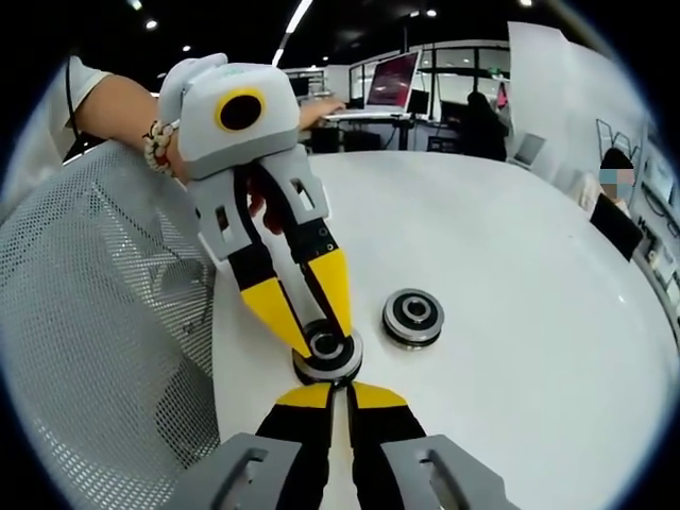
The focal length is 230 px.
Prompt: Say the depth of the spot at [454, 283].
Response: 7.4 in

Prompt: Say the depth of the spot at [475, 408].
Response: 4.1 in

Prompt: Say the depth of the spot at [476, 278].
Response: 7.5 in

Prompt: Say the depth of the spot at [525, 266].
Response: 8.1 in

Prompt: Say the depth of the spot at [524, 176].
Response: 23.4 in

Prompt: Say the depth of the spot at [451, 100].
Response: 97.5 in

